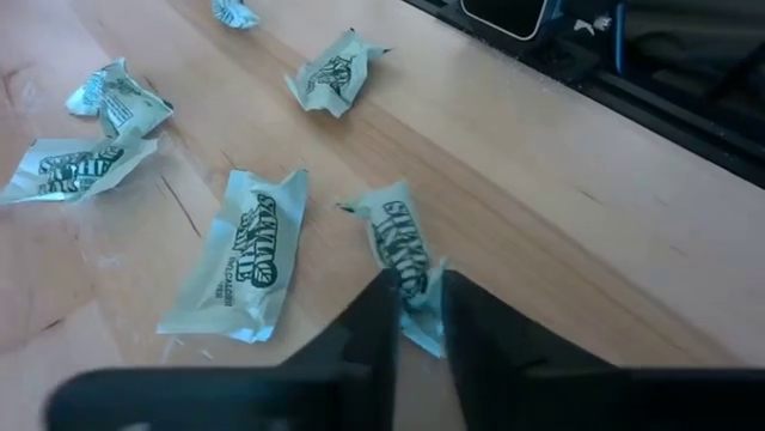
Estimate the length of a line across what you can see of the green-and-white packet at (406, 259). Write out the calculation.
True size ≈ 4.6 cm
Edges: (372, 192), (443, 332)
Size in pixels = sqrt((443 - 372)^2 + (332 - 192)^2) = 157 px
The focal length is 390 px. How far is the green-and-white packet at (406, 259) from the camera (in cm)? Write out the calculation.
Depth = focal length * true size / size in pixels = 390 * 4.6 / 157 = 11.4 cm
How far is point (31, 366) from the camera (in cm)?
10.6
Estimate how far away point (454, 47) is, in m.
0.182
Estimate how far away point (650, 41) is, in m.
0.404
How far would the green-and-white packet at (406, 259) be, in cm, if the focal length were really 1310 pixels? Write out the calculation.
Depth = focal length * true size / size in pixels = 1310 * 4.6 / 157 = 38.4 cm
